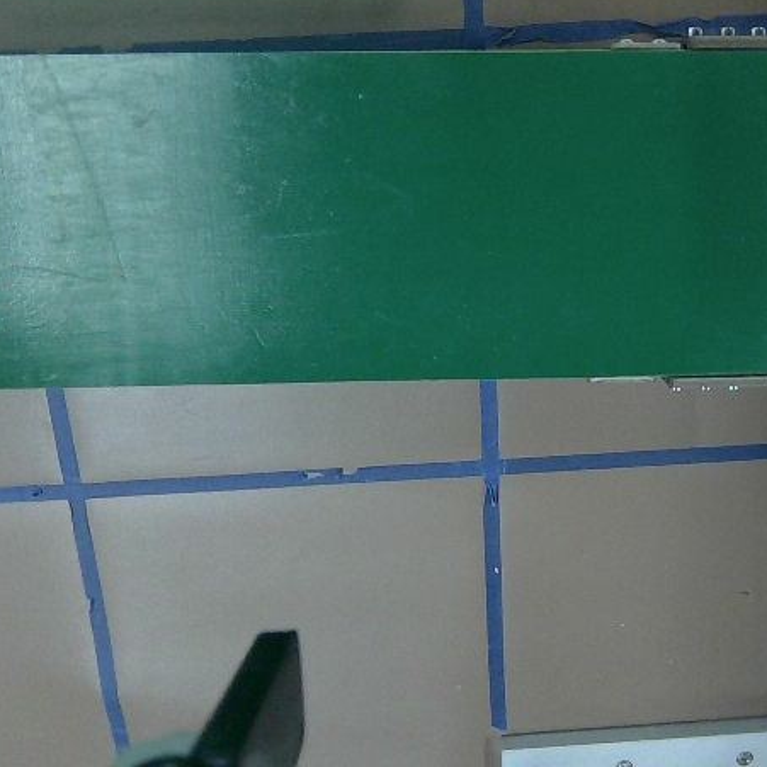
The distance from the fingertips to the long dark green conveyor belt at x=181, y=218 is 0.275 metres.
